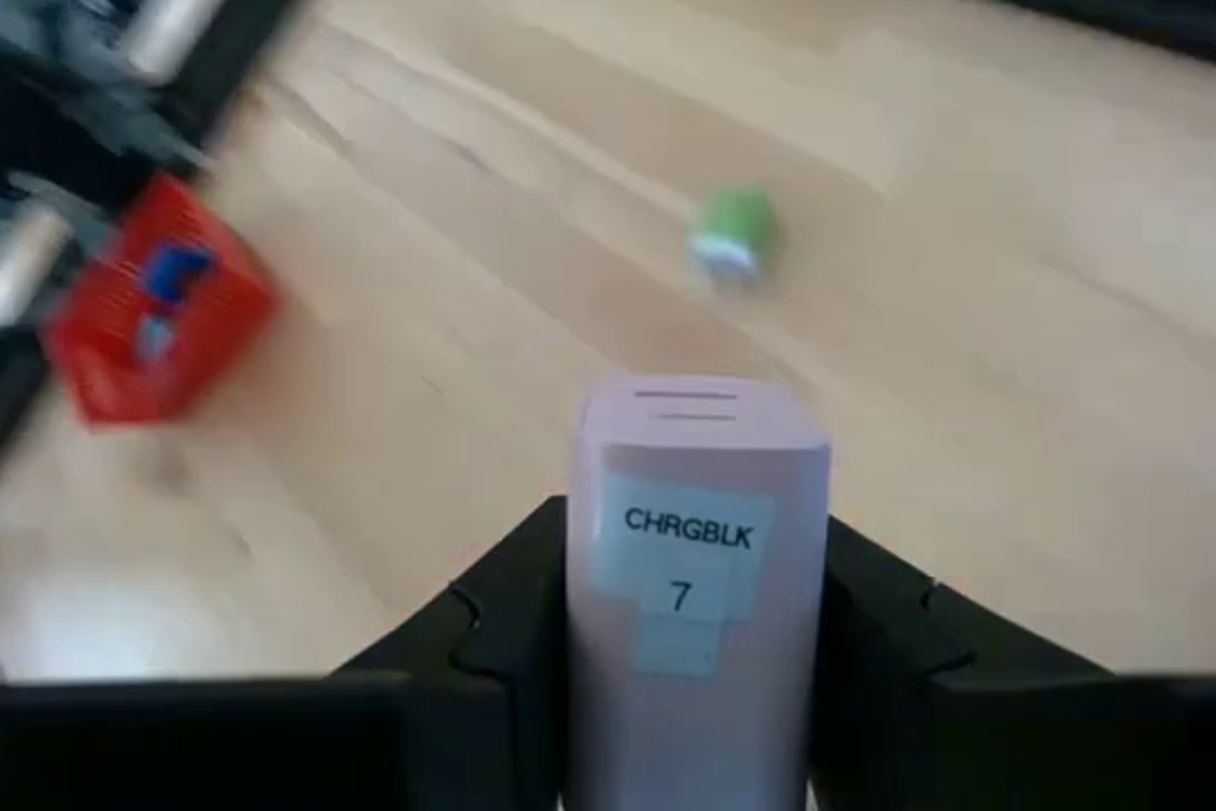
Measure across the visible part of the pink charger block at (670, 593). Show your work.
Physical size ≈ 2.5 cm
Endpoints: (567, 593), (820, 595)
Size in pixels = sqrt((820 - 567)^2 + (595 - 593)^2) = 253 px
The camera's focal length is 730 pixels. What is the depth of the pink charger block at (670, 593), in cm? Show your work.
Depth = focal length * physical size / size in pixels = 730 * 2.5 / 253 = 7.2 cm
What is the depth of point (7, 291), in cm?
66.2
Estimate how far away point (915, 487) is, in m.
0.308
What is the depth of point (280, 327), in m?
0.500
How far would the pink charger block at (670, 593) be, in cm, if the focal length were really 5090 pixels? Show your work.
Depth = focal length * physical size / size in pixels = 5090 * 2.5 / 253 = 50.3 cm
